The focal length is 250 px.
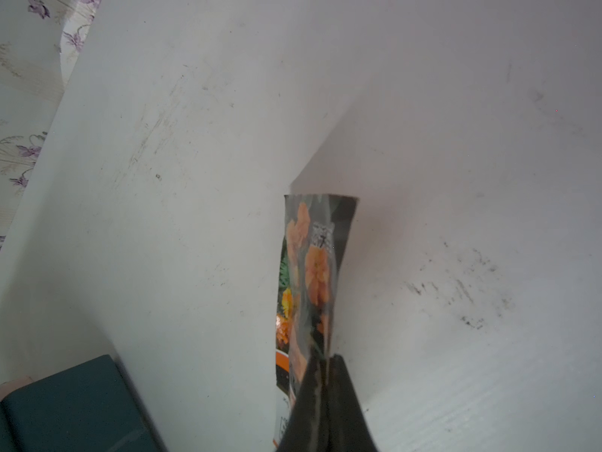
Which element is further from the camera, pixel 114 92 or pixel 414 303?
pixel 114 92

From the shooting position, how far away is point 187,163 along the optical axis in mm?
234

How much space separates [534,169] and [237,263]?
19.5 cm

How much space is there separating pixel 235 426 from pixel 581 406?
219 millimetres

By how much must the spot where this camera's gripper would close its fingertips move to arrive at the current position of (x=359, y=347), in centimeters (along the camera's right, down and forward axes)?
(3.0, 2.1, 6.3)

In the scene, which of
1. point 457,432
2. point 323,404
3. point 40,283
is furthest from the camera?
point 40,283

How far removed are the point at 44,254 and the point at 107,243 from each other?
152 millimetres

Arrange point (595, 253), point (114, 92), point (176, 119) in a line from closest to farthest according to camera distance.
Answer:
point (595, 253) < point (176, 119) < point (114, 92)

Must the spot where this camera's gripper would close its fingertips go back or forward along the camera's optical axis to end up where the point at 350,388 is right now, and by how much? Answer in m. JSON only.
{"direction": "back", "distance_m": 0.021}

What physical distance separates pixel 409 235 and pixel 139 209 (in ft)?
0.842

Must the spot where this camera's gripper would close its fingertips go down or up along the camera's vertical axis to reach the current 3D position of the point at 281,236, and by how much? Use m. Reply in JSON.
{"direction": "up", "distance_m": 0.043}

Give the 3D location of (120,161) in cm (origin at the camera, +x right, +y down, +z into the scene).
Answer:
(-19.0, -6.3, 28.3)

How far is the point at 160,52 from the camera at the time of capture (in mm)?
252

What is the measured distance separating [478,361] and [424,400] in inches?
1.48

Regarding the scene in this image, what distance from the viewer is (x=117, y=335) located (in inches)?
11.16

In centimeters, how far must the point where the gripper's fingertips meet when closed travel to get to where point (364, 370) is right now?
7.8

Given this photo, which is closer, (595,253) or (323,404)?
(323,404)

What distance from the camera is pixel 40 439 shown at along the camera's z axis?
0.210 m

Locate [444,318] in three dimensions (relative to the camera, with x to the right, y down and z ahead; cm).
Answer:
(8.0, 4.8, 13.5)

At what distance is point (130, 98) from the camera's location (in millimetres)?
276

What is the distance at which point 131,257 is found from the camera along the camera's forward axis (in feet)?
0.894

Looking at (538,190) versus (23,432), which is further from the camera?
(23,432)

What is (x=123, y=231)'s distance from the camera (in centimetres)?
27.9

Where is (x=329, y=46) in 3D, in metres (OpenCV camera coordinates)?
(0.019, -0.112, 0.168)

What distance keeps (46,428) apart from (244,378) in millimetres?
162

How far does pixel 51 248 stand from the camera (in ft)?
1.169

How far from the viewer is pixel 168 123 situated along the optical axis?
0.246 m
